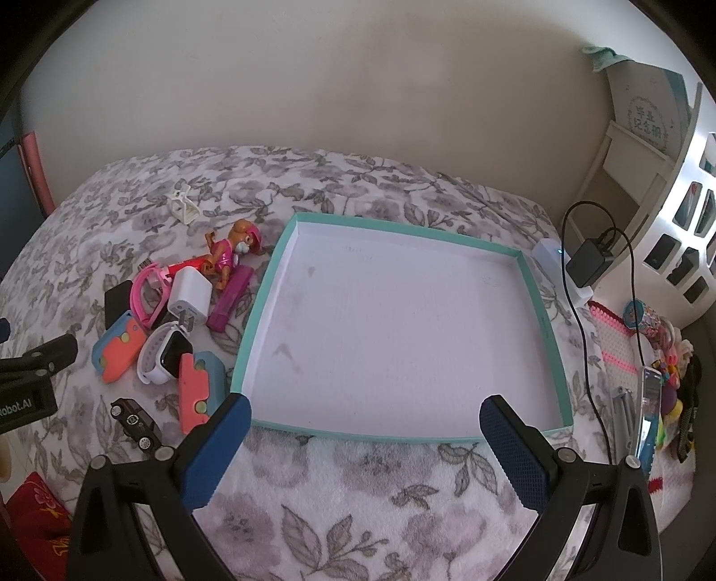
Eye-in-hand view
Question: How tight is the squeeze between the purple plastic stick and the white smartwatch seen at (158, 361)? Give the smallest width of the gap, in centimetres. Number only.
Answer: 2.4

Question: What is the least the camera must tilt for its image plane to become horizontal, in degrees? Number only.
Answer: 40

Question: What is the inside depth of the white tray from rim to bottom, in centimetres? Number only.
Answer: 2.1

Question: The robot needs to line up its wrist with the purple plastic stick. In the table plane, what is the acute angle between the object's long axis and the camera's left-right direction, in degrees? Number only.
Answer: 80

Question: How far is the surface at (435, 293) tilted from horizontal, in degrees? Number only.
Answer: 1

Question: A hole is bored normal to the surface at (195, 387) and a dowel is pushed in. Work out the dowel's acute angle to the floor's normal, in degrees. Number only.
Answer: 2

